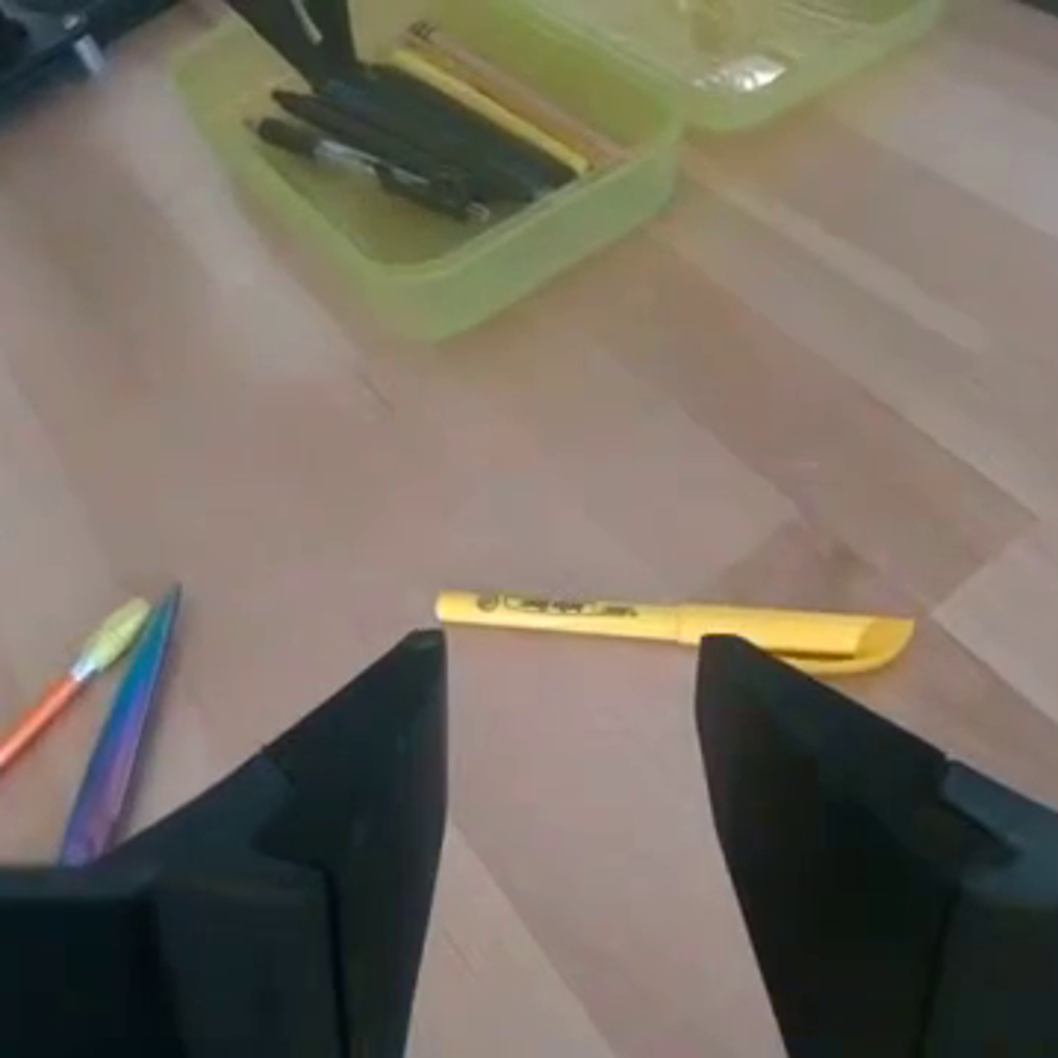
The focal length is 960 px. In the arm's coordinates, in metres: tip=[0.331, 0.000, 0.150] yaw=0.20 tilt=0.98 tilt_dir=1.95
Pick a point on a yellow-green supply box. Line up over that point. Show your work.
Yellow-green supply box: at (643, 63)
Where the gripper would land: (693, 954)
Gap right in the image ≈ 0.021 m (measured parallel to the ground, though from here the point appears left of the landing spot)
Gap up in the image ≈ 0.340 m
Image right, in the arm's axes = (cos(yaw), sin(yaw)) = (cos(0.20), sin(0.20)) = (0.980, 0.199)
Image up, in the arm's axes = (-sin(yaw), cos(yaw)) = (-0.199, 0.980)
Move = gap right · image right + gap up · image up = 0.021 · (0.980, 0.199) + 0.340 · (-0.199, 0.980) = (-0.047, 0.337) m
Goal = tip + move = (0.331, 0.000) + (-0.047, 0.337) = (0.284, 0.337) m
Length of the move = √((-0.047)² + 0.337²) = 0.340 m
Lined up to begin with (within 0.02 m)? 0.340 ≥ 0.02, so no
